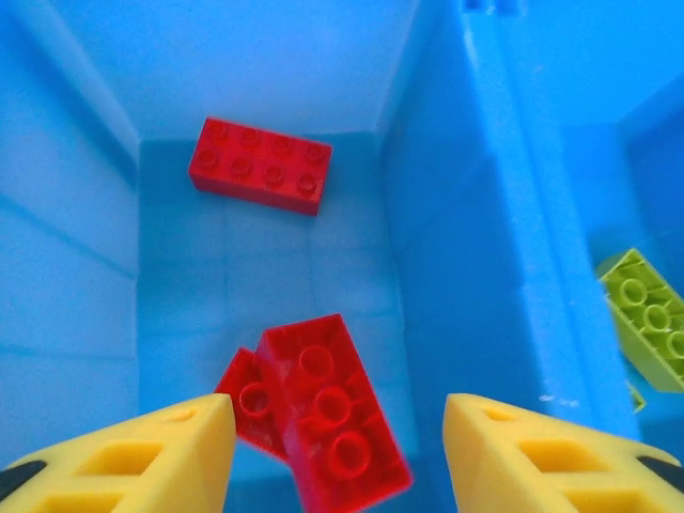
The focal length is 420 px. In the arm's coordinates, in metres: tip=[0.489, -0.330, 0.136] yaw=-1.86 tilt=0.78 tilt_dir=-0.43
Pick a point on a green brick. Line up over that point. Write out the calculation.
Green brick: at (647, 309)
Where the gripper would land: (326, 412)
Error right in the picture ≈ 0.160 m
Error up in the picture ≈ 0.042 m
Picture right, in the arm's axes = (cos(yaw), sin(yaw)) = (cos(-1.86), sin(-1.86)) = (-0.285, -0.958)
Picture up, in the arm's axes = (-sin(yaw), cos(yaw)) = (0.958, -0.285)
Move = error right * picture right + error up * picture up = 0.160 * (-0.285, -0.958) + 0.042 * (0.958, -0.285) = (-0.005, -0.165) m
New position = tip + move = (0.489, -0.330) + (-0.005, -0.165) = (0.484, -0.495) m
Distance to move = sqrt((-0.005)^2 + (-0.165)^2) = 0.165 m
Lined up already (within 0.02 m)? 0.165 >= 0.02, so no
